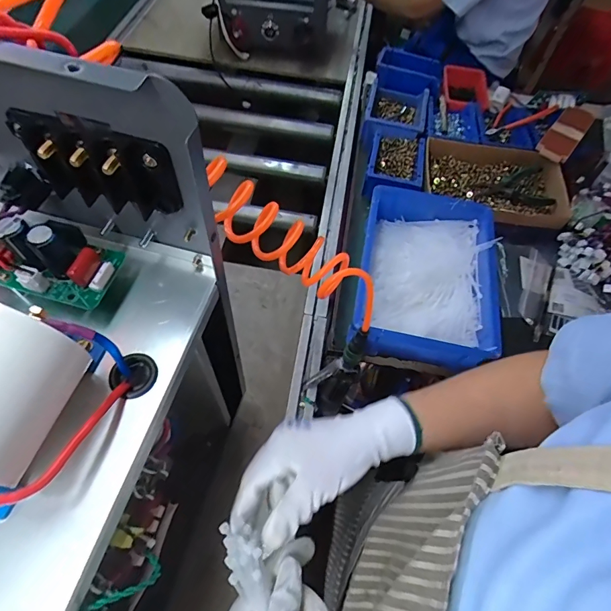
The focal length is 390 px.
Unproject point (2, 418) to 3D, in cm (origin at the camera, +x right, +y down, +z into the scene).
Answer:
(-13.9, 5.2, 17.9)

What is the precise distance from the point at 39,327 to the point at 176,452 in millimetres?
359

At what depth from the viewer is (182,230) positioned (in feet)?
0.875

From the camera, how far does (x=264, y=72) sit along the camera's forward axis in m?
1.060

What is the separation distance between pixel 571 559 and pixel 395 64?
0.973 metres

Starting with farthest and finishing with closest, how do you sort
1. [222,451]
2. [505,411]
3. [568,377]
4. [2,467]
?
[222,451]
[505,411]
[568,377]
[2,467]

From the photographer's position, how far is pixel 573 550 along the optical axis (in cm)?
18.4

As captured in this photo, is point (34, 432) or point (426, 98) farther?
point (426, 98)

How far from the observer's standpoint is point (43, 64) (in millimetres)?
176

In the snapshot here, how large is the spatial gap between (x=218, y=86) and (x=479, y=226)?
0.786 metres

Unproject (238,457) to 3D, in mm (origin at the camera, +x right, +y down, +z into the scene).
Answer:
(-92, 209, 538)

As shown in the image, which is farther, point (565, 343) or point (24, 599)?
point (565, 343)

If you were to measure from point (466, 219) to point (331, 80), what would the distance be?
0.602m

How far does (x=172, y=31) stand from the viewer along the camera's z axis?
1168mm

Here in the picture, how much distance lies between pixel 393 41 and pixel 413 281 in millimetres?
1793

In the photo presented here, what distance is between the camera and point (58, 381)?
0.201 metres

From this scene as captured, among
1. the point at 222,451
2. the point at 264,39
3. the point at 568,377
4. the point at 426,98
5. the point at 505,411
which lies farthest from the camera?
the point at 264,39

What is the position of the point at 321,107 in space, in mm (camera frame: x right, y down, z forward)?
(42, -525, 1037)

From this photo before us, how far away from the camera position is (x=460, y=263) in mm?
651

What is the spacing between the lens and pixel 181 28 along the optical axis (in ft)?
3.795

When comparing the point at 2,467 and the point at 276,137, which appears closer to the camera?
the point at 2,467

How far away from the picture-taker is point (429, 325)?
60.2 centimetres

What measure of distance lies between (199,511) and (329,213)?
1.822 feet
